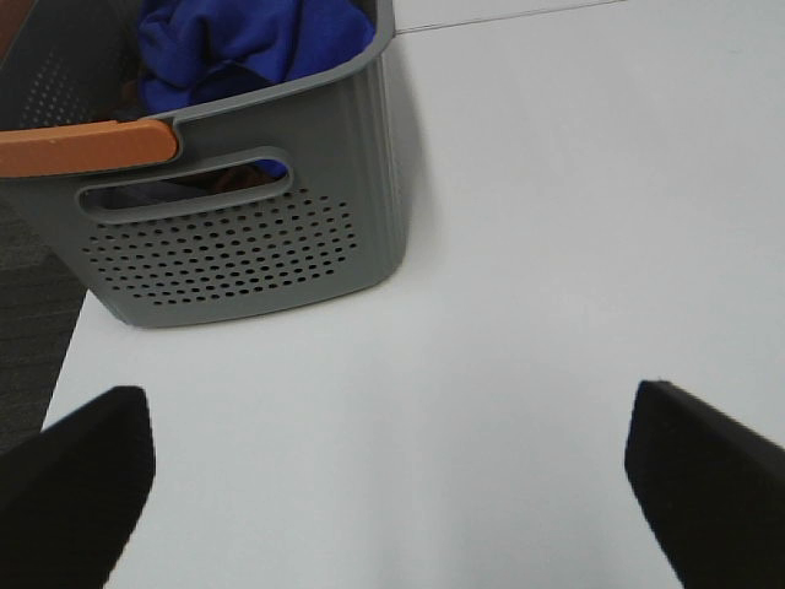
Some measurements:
Swiping the orange handle seen at (86, 145) away from the gripper: right or left, from the camera's view?
left
Should the camera pan left to bring the orange handle seen at (86, 145) to the centre of the shot?
yes
